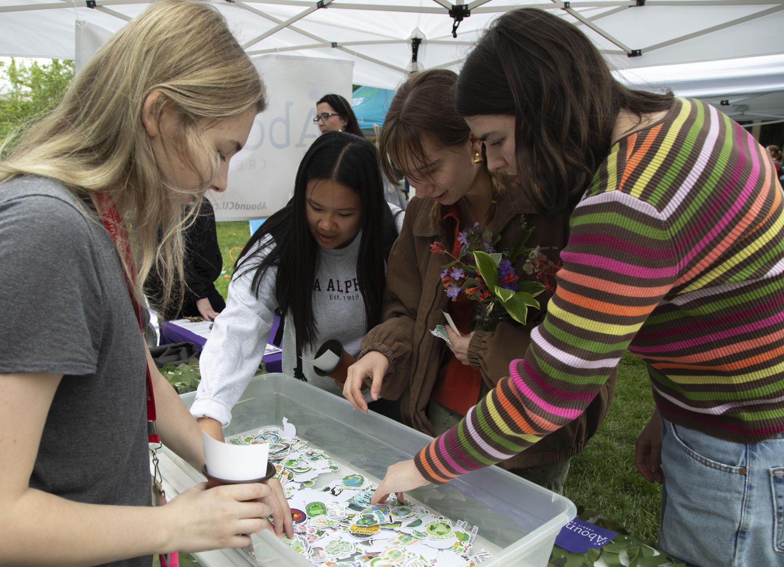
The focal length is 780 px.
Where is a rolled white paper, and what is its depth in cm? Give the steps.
Pixel: (235, 459)
Opposite edges: (204, 454), (266, 464)
Span in pixels = sqrt((266 - 204)^2 + (464 - 454)^2) = 63 px
Physical span ≈ 8.9 cm
Depth = focal length * physical span / span in pixels = 780 * 8.9 / 63 = 110.2 cm
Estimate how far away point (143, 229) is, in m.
1.092
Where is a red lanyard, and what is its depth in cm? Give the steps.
Pixel: (123, 239)
Opposite edges: (107, 194), (158, 441)
Span in pixels = sqrt((158 - 107)^2 + (441 - 194)^2) = 252 px
Physical span ≈ 33.2 cm
Depth = focal length * physical span / span in pixels = 780 * 33.2 / 252 = 102.8 cm
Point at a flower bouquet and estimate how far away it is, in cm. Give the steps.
Pixel: (496, 273)
Opposite edges: (430, 249), (553, 290)
Span in pixels = sqrt((553 - 430)^2 + (290 - 249)^2) = 130 px
Physical span ≈ 24.7 cm
Depth = focal length * physical span / span in pixels = 780 * 24.7 / 130 = 148.2 cm
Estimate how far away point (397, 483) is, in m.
1.350
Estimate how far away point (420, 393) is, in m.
1.675
